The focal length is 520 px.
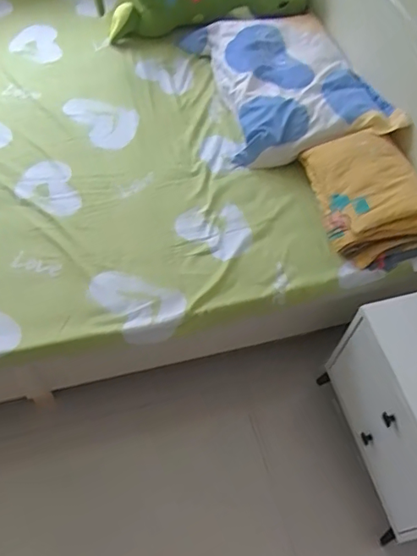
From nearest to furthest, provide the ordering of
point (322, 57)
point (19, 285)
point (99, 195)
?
point (19, 285), point (99, 195), point (322, 57)

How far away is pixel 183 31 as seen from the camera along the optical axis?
1513mm

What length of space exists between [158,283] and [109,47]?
790 millimetres

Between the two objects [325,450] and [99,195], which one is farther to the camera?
[325,450]

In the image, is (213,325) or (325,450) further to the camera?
(325,450)

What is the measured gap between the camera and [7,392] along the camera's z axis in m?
1.235

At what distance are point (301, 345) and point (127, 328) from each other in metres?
0.537

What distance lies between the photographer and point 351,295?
124.5 cm

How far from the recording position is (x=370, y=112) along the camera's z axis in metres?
1.278

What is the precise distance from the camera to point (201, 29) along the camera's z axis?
58.23 inches

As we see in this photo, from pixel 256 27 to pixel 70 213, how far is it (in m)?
0.755

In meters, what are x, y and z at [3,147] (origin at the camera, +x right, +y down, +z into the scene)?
(-0.513, -0.326, 1.276)

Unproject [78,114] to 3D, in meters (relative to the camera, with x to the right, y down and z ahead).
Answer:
(-0.346, -0.434, 1.354)

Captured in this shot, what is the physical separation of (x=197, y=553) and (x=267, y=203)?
0.966 metres

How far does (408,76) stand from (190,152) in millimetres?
840

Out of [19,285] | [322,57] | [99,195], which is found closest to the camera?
[19,285]

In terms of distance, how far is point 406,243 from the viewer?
114.2cm

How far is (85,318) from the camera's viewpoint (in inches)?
43.38

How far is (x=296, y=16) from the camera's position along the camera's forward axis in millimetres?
1485

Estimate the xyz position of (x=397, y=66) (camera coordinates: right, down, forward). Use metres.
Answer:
(0.616, -0.691, 1.676)

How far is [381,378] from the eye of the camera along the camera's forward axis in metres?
1.139

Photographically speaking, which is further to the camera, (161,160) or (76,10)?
(76,10)

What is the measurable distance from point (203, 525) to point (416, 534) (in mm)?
602
